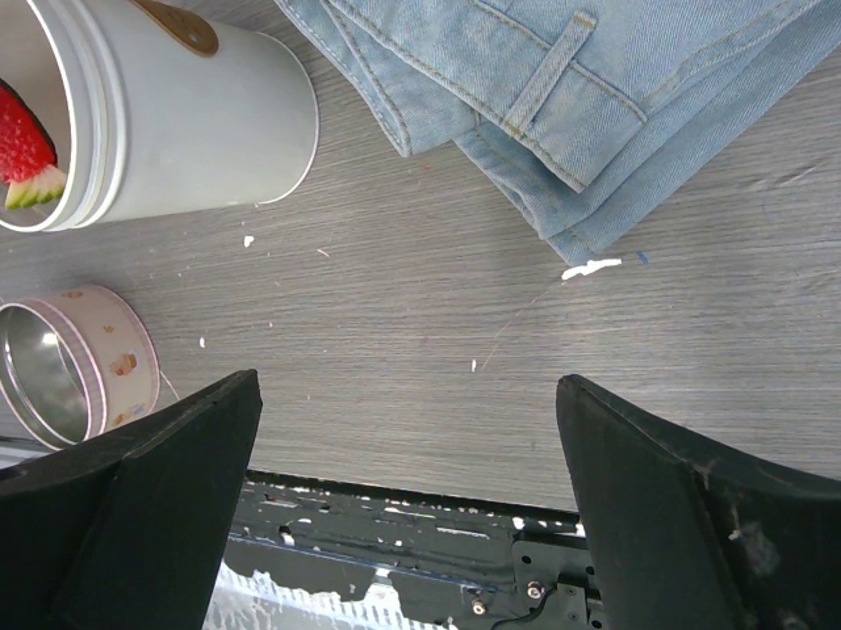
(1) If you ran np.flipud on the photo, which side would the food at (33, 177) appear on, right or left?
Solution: left
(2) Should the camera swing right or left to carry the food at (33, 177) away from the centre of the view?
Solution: right
